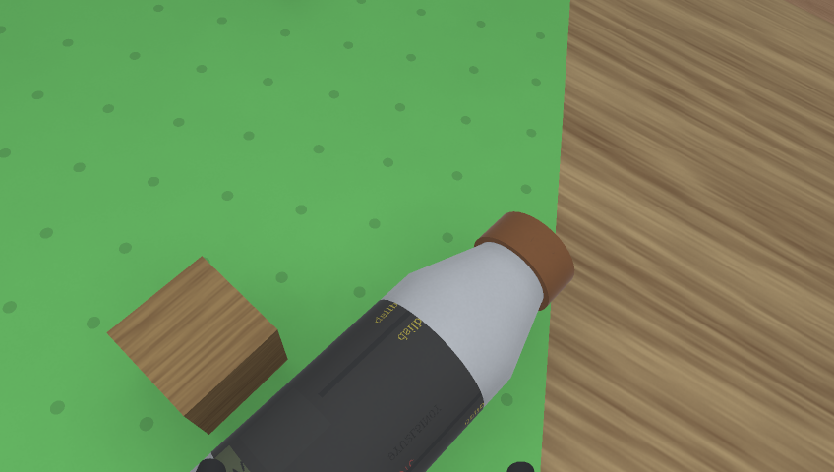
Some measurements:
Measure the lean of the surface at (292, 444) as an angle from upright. 76°
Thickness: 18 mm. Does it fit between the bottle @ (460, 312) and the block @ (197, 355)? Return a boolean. false
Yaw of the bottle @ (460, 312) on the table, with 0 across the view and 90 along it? 46°
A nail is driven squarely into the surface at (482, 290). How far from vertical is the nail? 19°
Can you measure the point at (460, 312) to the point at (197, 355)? 70 mm
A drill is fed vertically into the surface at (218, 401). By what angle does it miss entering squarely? 90°
